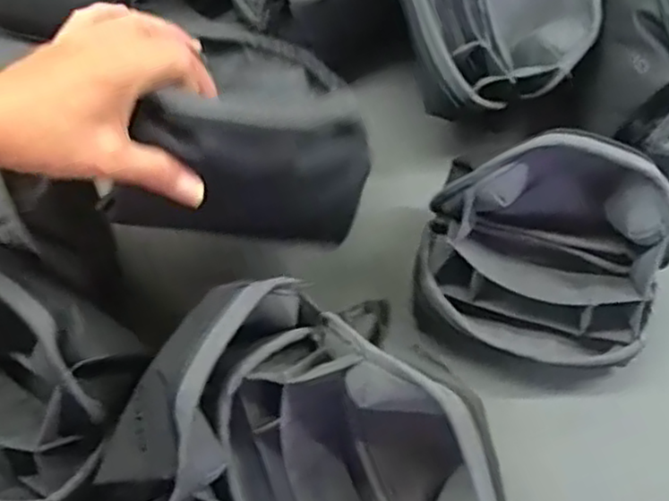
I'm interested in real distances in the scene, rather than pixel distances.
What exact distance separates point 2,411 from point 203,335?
0.584ft

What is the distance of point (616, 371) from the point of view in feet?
1.67

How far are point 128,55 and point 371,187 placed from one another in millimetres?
271

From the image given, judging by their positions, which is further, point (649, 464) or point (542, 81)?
point (542, 81)

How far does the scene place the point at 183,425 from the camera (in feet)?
1.16

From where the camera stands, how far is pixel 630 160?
44.0 centimetres

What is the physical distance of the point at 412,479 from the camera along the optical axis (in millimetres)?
401

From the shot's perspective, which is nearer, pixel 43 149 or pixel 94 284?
pixel 43 149

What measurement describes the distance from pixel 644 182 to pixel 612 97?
0.374ft

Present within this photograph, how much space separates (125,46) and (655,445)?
42.7cm

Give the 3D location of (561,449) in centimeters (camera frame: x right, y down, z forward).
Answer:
(16.4, 14.4, 49.5)

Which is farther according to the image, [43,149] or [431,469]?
[431,469]

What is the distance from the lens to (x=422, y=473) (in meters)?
0.40

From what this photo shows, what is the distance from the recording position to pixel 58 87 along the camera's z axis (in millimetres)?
338

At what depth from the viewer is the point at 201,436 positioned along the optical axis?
365mm

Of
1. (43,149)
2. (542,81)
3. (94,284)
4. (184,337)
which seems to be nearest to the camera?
(43,149)

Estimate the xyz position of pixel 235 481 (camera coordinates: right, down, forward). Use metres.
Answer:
(-0.054, 0.128, 0.382)

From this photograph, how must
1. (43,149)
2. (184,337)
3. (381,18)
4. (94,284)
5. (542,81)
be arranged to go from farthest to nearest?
(381,18), (542,81), (94,284), (184,337), (43,149)

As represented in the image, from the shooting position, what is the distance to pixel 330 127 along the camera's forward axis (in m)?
0.39

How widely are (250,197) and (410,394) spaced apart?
15.0 cm

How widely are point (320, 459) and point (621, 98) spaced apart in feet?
1.16

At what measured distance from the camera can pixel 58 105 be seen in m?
0.34

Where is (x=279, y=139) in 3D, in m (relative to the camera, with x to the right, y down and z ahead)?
(-0.029, -0.060, 0.374)
